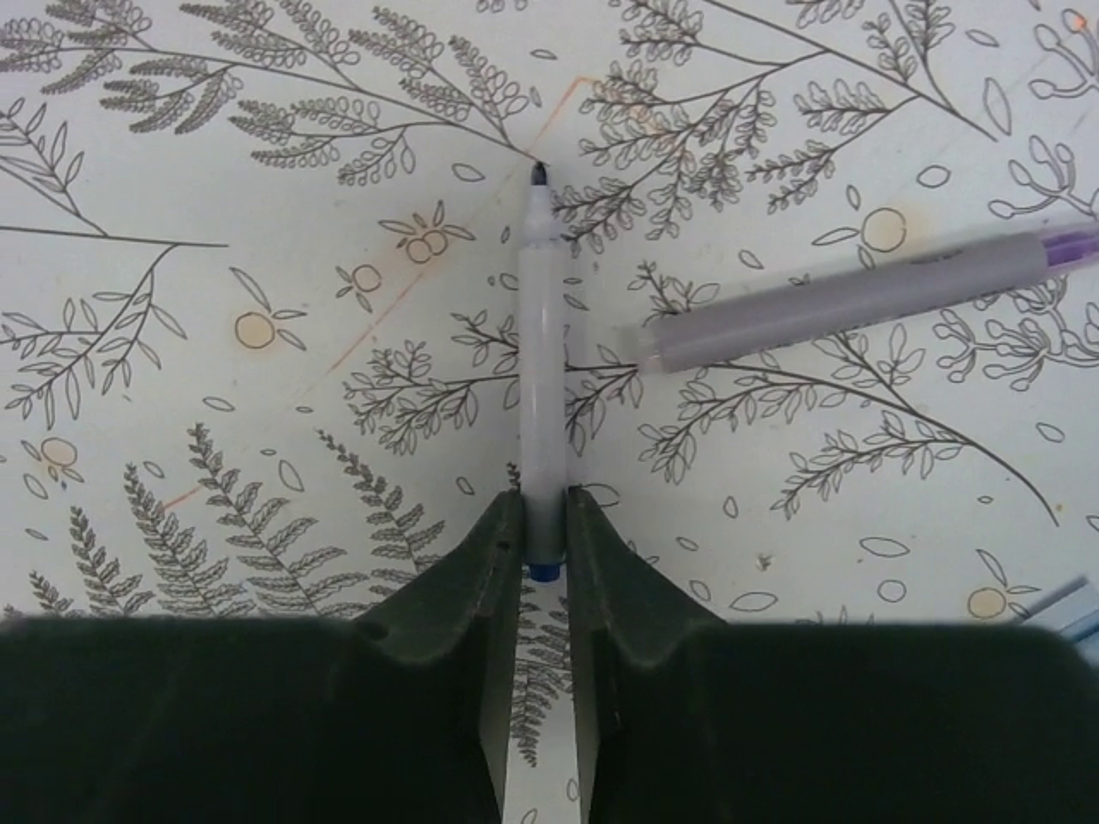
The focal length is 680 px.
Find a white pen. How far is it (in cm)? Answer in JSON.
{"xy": [543, 258], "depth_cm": 13.5}
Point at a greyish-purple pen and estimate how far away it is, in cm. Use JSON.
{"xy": [727, 330], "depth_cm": 13.6}
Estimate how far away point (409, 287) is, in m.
0.143
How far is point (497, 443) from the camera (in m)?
0.150
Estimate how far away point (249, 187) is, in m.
0.140
